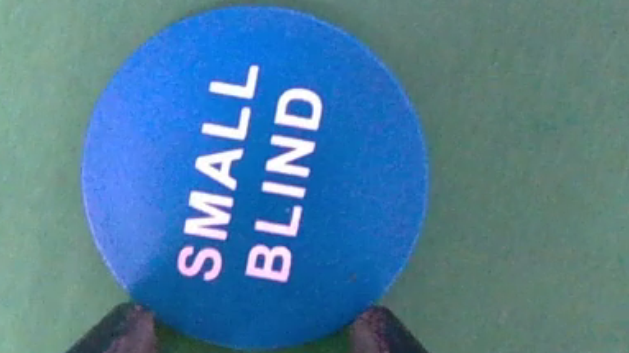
The blue disc is approximately 1.8 inches in width.
